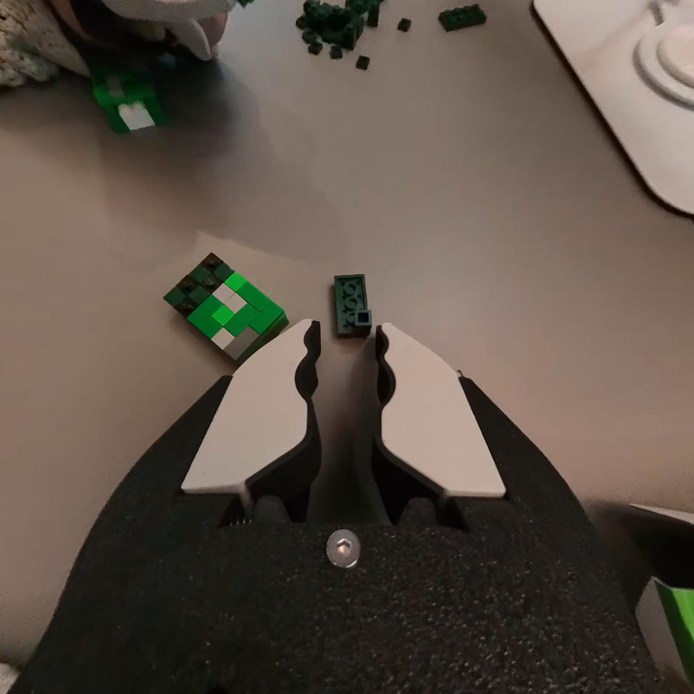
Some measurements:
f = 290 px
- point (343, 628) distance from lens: 4.1 cm
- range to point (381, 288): 15.9 cm
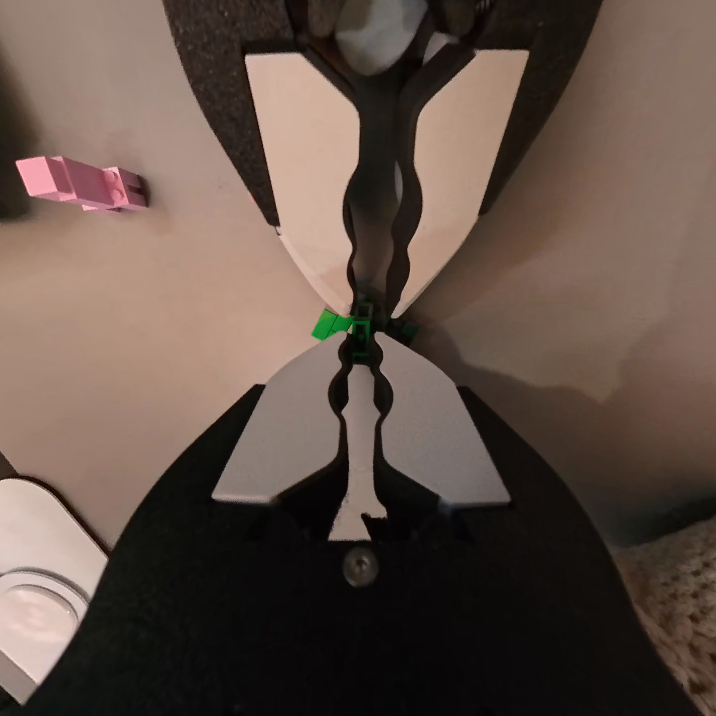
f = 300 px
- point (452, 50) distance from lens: 7.5 cm
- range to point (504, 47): 7.1 cm
